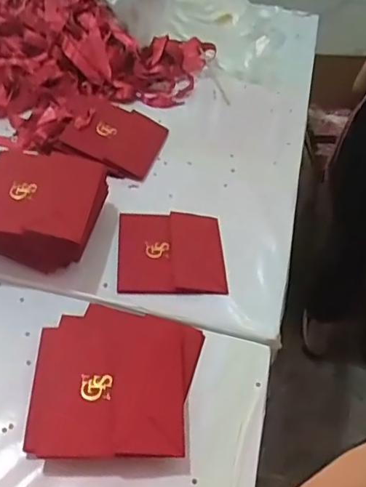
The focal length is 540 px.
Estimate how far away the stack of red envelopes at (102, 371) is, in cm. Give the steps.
Endpoints: (32, 382), (191, 380)
Real size ≈ 16.8 cm
Apparent size = √((191 - 32)² + (382 - 380)²) = 159 px
Depth = focal length × real size / apparent size = 540 × 16.8 / 159 = 57.1 cm
